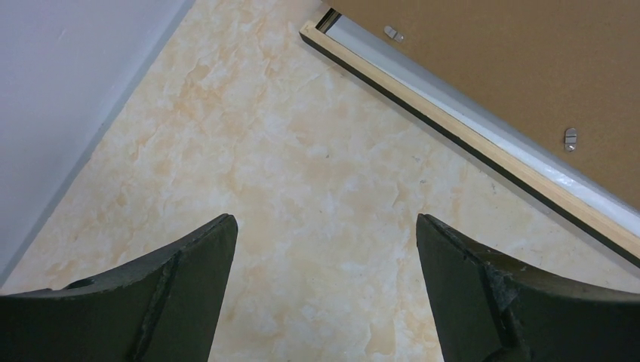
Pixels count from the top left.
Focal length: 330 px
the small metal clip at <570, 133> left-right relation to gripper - Right
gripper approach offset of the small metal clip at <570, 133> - 131mm
